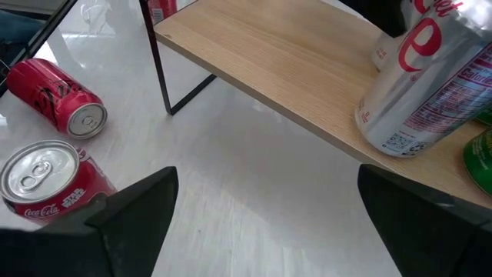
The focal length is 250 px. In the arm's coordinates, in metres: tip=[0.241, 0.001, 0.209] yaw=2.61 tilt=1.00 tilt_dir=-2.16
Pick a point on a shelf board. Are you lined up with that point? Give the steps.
Shelf board: at (284, 69)
Going straight down, the gripper lands at: (237, 268)
Offset right in the image ≈ 0.034 m
Offset up in the image ≈ 0.156 m
Image right, in the arm's axes = (cos(yaw), sin(yaw)) = (cos(2.61), sin(2.61)) = (-0.862, 0.507)
Image up, in the arm's axes = (-sin(yaw), cos(yaw)) = (-0.507, -0.862)
Move = offset right * image right + offset up * image up = 0.034 * (-0.862, 0.507) + 0.156 * (-0.507, -0.862) = (-0.108, -0.117) m
Goal = tip + move = (0.241, 0.001) + (-0.108, -0.117) = (0.133, -0.116) m
Length of the move = sqrt((-0.108)^2 + (-0.117)^2) = 0.159 m
Lined up (within 0.02 m)? 0.159 >= 0.02, so no
